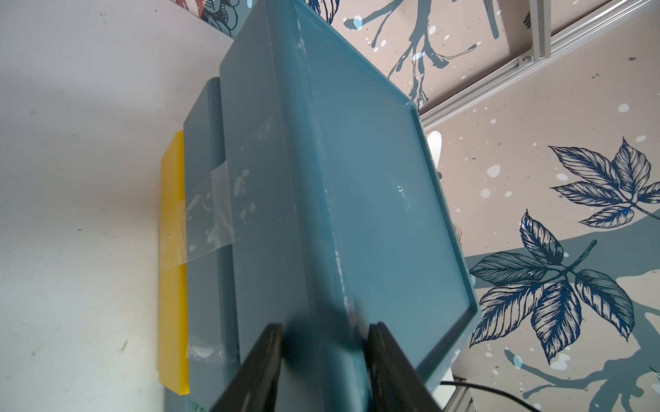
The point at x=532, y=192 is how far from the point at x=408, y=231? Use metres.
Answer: around 0.647 metres
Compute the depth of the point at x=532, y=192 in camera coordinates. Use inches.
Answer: around 23.5 inches
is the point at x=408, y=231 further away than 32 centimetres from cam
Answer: no
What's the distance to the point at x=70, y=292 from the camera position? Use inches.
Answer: around 7.5 inches
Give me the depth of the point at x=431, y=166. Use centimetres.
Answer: around 23.2 centimetres
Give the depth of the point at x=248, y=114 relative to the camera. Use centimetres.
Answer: around 12.9 centimetres
